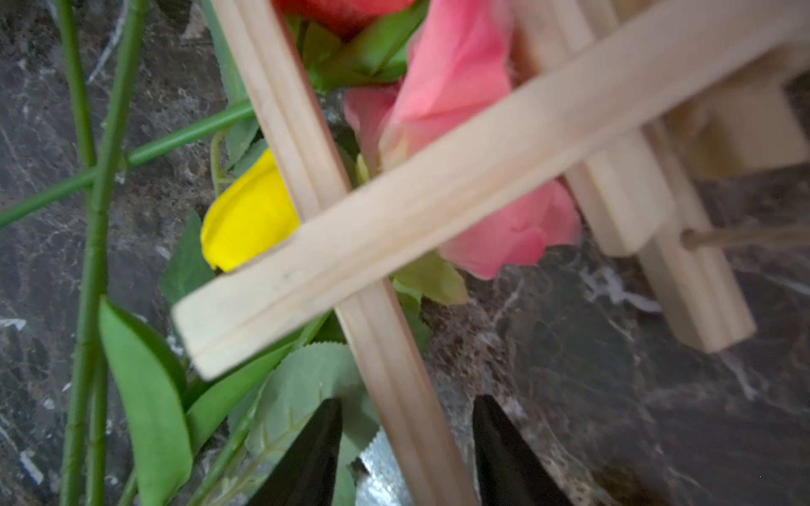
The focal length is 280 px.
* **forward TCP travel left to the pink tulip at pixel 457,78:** 0.9cm
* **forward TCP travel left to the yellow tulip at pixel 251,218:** 1.8cm
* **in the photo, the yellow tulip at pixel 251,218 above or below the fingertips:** above
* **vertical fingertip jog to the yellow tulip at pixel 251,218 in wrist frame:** 5.9cm up
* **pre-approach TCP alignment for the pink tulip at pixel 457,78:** 1.1cm to the right, then 9.2cm up
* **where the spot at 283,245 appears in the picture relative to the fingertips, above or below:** above
